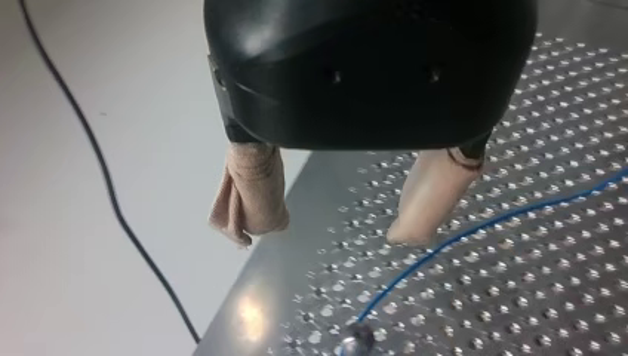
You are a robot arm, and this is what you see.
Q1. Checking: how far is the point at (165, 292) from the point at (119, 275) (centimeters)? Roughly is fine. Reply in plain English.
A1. About 4 centimeters.

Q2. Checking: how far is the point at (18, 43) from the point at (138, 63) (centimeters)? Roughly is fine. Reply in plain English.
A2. About 15 centimeters.

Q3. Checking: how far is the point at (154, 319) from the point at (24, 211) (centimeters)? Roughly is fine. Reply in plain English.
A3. About 16 centimeters.

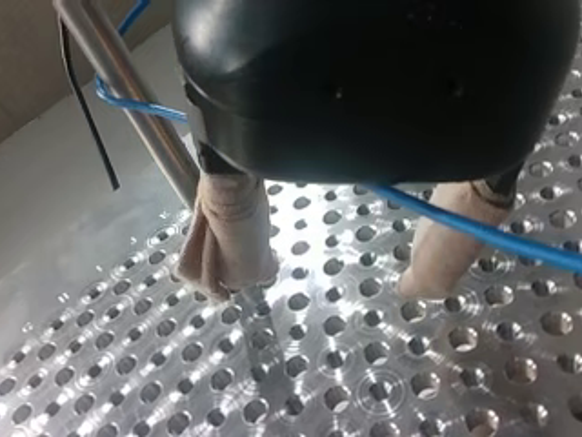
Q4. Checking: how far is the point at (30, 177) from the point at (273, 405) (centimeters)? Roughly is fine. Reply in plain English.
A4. About 192 centimeters.

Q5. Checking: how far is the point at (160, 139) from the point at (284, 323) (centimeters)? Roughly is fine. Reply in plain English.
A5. About 8 centimeters.

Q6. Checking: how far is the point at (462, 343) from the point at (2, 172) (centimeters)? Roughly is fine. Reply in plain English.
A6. About 212 centimeters.

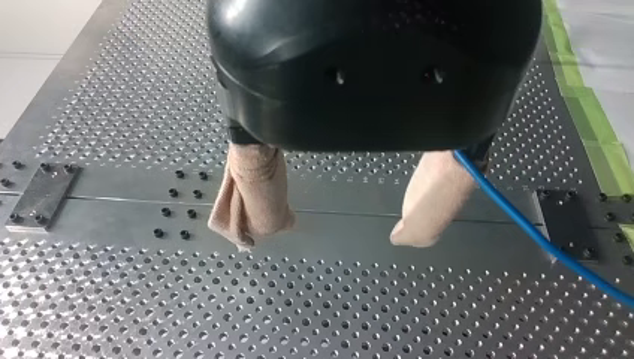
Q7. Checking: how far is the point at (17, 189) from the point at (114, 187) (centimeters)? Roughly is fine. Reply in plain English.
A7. About 12 centimeters.

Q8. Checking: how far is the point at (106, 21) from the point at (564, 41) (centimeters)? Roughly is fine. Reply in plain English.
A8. About 79 centimeters.

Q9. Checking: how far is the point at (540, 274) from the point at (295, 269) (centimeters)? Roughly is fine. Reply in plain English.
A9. About 27 centimeters.

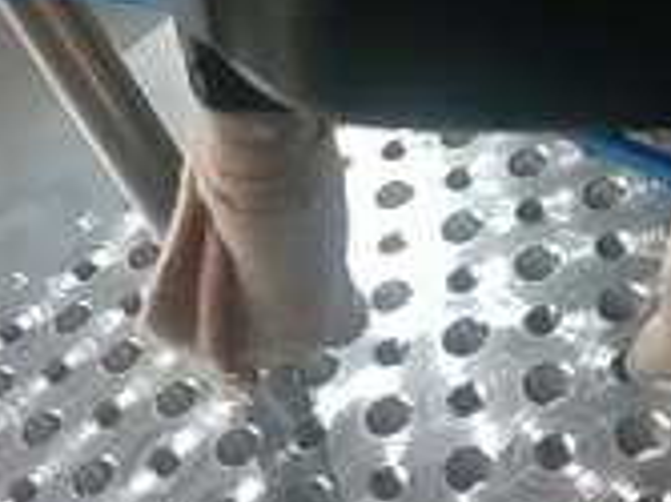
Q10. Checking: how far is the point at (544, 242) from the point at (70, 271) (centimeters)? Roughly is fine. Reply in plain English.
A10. About 11 centimeters.

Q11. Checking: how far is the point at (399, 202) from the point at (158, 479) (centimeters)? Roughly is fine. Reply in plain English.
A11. About 7 centimeters.

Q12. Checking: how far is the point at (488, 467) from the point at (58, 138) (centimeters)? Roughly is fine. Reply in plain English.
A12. About 16 centimeters.

